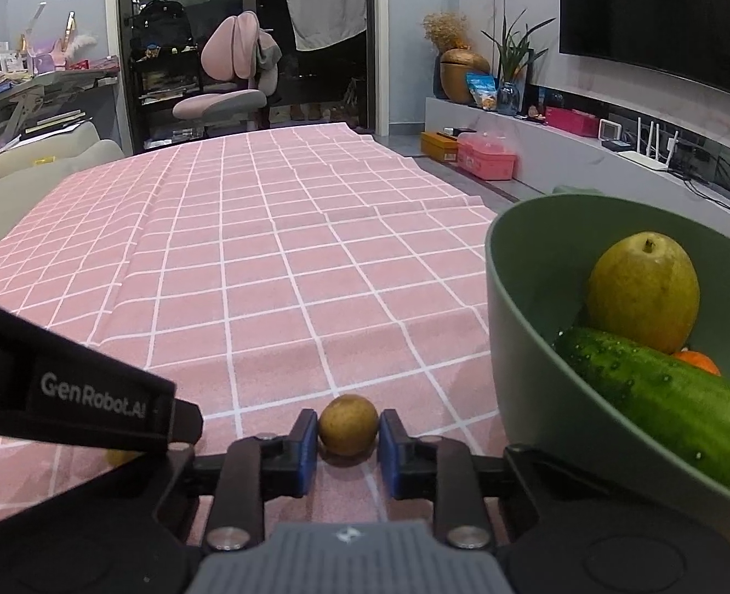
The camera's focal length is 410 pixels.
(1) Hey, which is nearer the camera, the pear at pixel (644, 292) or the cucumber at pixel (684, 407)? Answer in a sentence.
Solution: Of the pear at pixel (644, 292) and the cucumber at pixel (684, 407), the one in front from the camera's view is the cucumber.
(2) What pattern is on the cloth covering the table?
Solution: A grid of white lines
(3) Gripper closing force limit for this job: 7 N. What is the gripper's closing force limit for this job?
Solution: The closing force limit is 7 N.
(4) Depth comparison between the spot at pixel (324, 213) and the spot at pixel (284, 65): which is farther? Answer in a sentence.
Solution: Depth comparison of the spot at pixel (324, 213) and the spot at pixel (284, 65): the farther is the spot at pixel (284, 65).
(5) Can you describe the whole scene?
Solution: A gripper holds a small round brown item above a table covered with a pink cloth, beside a green bowl of produce. Behind the table are a pink chair, a cluttered desk on the left, and a long ledge on the right with plants, boxes and a white router below a dark screen.
